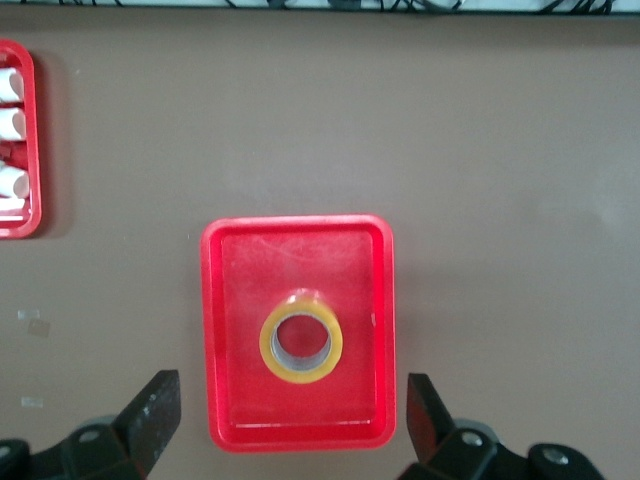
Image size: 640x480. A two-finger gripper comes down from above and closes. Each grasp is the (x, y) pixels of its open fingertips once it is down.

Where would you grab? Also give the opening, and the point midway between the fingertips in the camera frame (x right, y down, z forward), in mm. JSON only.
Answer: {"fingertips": [[256, 329], [284, 333]], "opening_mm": 40, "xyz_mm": [-74, 127, 548]}

